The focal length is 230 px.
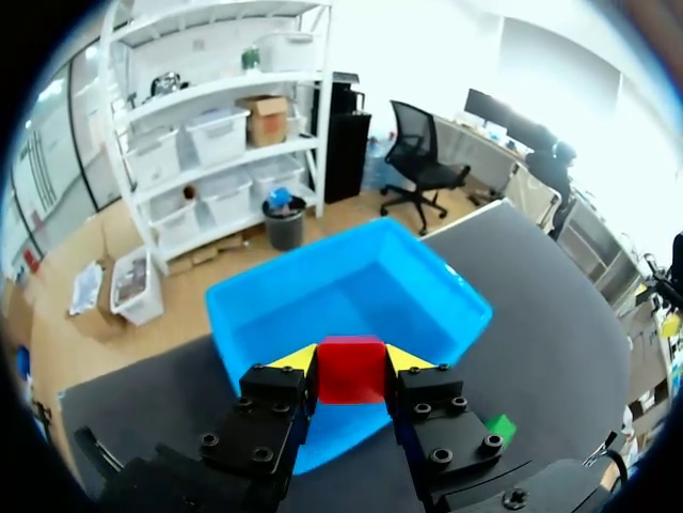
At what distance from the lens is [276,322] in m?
0.233

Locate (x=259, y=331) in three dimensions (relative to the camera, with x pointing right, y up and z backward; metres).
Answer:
(-0.099, -0.076, -0.222)

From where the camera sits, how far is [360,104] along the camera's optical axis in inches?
53.57

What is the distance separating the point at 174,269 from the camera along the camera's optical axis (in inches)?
41.53

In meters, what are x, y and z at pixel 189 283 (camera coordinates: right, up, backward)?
(-0.923, -0.126, -1.040)

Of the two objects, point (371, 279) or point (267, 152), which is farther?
point (267, 152)

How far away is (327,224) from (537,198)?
1.533m

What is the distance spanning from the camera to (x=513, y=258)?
0.376m

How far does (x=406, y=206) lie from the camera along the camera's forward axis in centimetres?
176.2

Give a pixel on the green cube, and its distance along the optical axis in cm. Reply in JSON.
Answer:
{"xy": [498, 429], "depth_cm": 14.2}

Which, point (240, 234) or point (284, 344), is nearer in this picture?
point (284, 344)

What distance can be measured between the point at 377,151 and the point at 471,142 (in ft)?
5.191

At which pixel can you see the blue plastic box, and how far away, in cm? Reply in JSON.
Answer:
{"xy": [352, 282], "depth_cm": 28.6}

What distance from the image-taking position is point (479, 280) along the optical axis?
1.054ft

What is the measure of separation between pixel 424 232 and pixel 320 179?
0.789m

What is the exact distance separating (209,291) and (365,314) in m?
0.171

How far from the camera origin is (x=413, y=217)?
1667mm

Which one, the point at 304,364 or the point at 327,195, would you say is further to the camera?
the point at 327,195

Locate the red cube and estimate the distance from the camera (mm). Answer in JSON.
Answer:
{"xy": [351, 370], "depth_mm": 103}

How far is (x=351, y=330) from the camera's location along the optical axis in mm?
241
